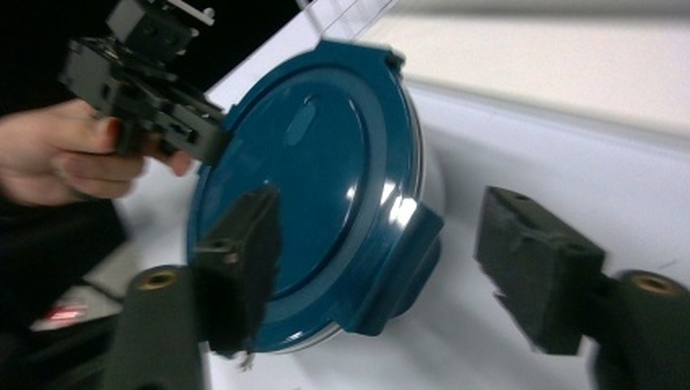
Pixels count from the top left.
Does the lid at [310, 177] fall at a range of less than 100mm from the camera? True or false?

false

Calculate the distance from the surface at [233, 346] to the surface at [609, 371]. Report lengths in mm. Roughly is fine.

72mm

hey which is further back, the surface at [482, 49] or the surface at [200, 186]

the surface at [482, 49]

